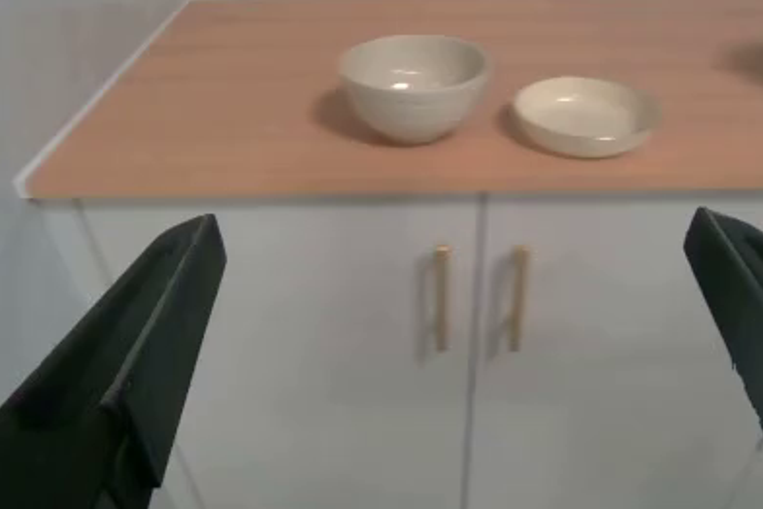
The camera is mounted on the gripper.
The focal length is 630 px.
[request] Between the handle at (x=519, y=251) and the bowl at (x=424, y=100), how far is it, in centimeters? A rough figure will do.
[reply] 18
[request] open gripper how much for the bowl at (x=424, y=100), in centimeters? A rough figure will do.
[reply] 12
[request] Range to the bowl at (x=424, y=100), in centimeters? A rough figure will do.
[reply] 53
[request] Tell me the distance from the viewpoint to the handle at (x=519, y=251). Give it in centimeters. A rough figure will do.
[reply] 61
